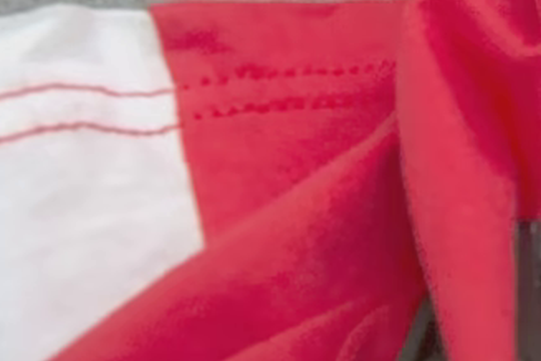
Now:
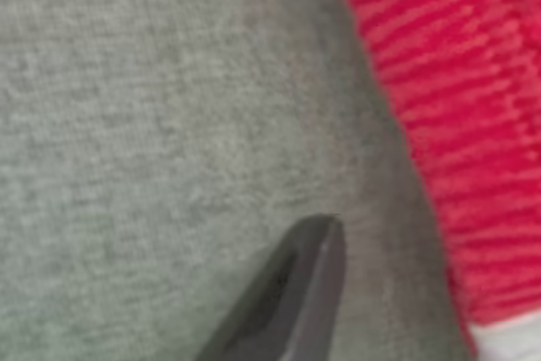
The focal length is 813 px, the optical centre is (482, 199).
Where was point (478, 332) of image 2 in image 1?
out of view
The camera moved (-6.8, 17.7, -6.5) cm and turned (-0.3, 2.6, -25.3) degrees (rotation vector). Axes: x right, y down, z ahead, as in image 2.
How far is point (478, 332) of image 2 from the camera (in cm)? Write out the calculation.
In image 1: out of view, so can't triangulate
Depth ≈ 10.9 cm
